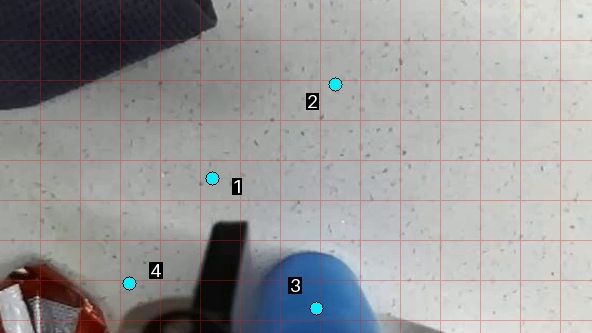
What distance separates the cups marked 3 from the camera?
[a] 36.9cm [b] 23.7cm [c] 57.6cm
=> a
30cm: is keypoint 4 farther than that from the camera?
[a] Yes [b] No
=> a
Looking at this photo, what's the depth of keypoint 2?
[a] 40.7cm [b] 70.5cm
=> a
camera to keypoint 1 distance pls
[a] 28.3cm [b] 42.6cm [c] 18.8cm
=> b
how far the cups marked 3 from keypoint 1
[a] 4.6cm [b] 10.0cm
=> b
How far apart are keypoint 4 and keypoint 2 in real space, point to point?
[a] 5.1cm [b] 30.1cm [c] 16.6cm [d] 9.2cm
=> c
